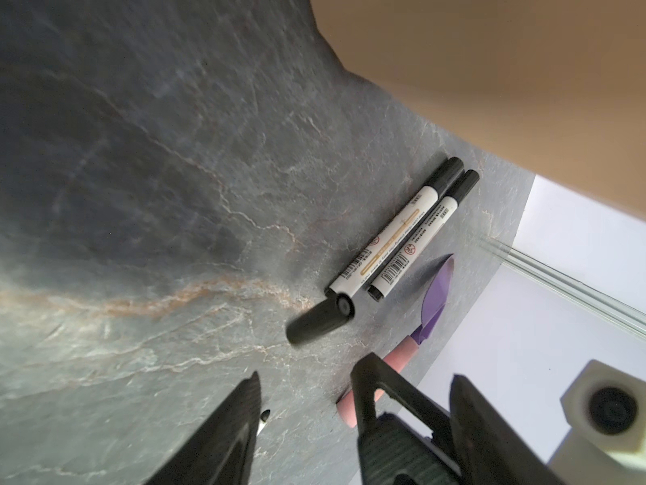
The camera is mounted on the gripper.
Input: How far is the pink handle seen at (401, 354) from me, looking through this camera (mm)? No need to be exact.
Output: About 278mm.
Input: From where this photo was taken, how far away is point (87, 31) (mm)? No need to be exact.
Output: Maybe 65mm.
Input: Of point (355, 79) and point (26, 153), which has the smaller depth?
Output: The closer one is point (26, 153).
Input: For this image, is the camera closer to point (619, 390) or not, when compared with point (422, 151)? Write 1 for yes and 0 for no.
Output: 1
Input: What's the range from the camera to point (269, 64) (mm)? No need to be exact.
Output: That's 92mm.
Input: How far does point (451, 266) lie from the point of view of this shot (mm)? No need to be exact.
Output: Roughly 307mm from the viewpoint.
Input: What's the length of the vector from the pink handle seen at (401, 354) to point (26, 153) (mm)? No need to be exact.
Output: That's roughly 287mm.
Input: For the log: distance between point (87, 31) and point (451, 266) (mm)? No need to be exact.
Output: I'd say 324mm.
